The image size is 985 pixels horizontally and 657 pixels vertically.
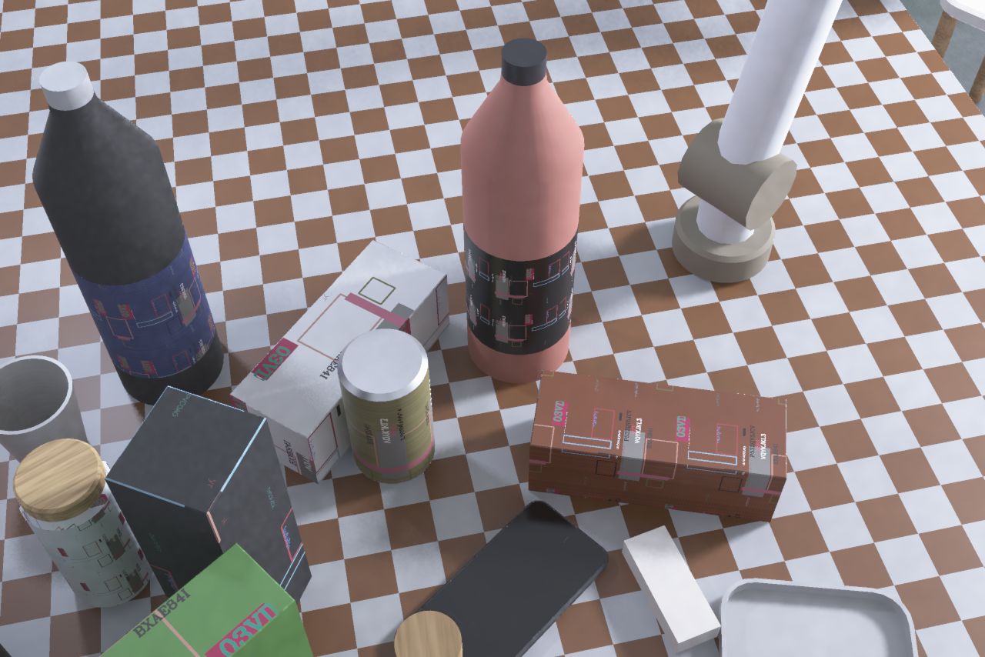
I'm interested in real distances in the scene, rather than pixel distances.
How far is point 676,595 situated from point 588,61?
629 mm

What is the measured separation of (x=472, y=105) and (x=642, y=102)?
17.8 centimetres

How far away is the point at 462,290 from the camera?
1.028 metres

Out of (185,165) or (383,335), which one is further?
(185,165)

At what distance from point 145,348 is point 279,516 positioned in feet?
0.709

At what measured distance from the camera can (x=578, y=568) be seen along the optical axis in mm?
848

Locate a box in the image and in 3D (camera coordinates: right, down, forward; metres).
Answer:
(207, 492), at (-0.164, 0.094, 0.654)

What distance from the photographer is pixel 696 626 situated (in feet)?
2.650

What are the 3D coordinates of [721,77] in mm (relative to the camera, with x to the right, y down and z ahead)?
(243, -267, 1210)

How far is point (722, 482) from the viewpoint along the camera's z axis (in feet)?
2.773

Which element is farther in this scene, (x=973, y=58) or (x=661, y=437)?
(x=973, y=58)

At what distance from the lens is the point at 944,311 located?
1.010 m

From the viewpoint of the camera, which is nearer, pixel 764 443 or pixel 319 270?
pixel 764 443

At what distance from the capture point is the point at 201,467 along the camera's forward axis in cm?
66.5

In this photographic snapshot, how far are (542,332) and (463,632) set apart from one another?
0.244 m

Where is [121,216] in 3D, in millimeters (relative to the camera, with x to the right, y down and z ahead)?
(-255, -77, 781)

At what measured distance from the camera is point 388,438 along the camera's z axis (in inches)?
33.36

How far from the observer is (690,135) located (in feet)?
3.787
